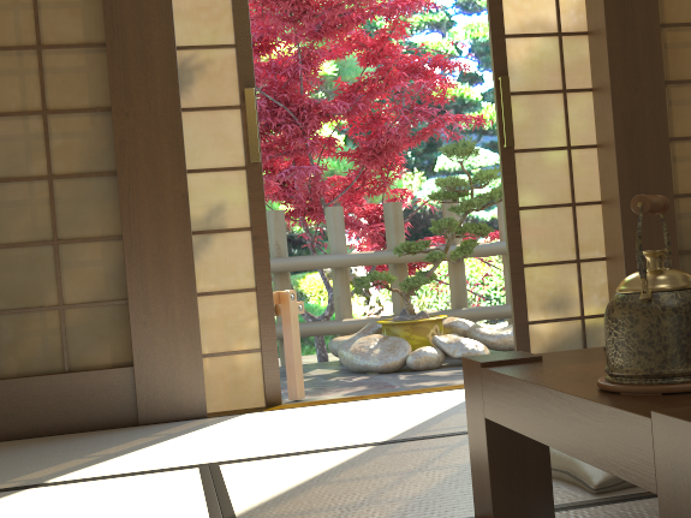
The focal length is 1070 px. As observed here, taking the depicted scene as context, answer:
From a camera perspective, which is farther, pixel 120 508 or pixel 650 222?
pixel 650 222

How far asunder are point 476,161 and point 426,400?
23.3 ft

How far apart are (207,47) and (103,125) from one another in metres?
0.54

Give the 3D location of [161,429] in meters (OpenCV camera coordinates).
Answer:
(-0.67, 0.62, 3.94)

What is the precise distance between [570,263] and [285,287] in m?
2.74

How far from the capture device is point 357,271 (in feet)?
35.4

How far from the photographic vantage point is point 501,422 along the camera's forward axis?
1975mm

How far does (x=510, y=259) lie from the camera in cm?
458

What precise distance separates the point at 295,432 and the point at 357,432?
0.24 m

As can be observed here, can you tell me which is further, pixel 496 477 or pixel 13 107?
pixel 13 107

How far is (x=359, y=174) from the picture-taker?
767 cm

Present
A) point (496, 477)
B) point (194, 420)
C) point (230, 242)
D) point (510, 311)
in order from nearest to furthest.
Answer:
point (496, 477) < point (194, 420) < point (230, 242) < point (510, 311)

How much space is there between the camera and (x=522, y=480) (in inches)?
82.4

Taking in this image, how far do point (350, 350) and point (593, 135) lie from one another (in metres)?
2.20

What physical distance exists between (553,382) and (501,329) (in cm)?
475

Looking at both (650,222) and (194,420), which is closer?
(194,420)

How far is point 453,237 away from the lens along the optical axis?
652 centimetres

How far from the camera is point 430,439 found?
3238 mm

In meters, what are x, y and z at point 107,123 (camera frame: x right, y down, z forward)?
(-0.92, -0.53, 4.20)

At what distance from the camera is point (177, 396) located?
13.6 feet

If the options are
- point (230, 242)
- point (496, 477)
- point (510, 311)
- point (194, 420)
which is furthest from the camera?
point (510, 311)

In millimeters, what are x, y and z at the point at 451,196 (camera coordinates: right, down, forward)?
(660, -389, 6612)

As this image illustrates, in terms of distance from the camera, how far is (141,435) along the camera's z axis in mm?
3837
